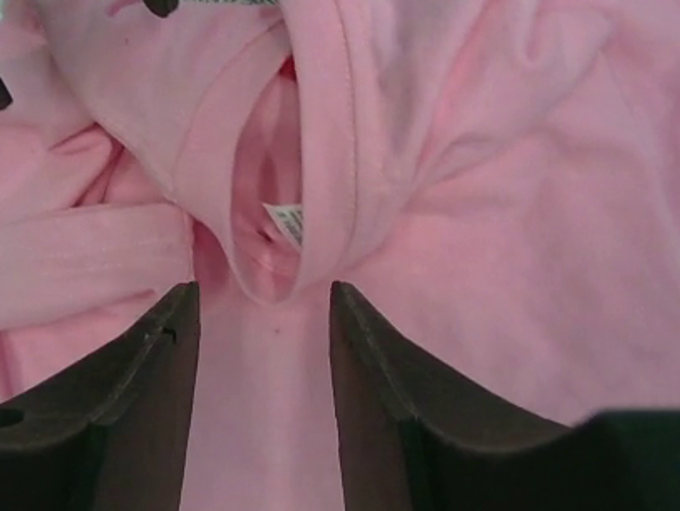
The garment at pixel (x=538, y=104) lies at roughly 7.7 inches from the camera.
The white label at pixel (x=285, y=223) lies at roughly 8.3 inches from the camera.
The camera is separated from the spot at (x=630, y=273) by 9.1 inches.
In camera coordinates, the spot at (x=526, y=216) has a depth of 9.2 inches.
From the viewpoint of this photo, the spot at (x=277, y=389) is 8.8 inches away.
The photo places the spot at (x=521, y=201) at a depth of 9.2 inches.
